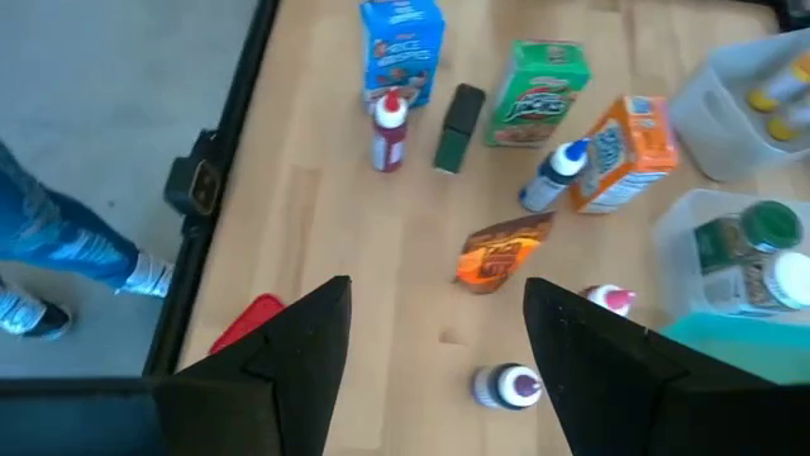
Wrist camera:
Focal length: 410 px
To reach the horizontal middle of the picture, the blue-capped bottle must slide left.
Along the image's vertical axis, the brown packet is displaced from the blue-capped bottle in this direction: down.
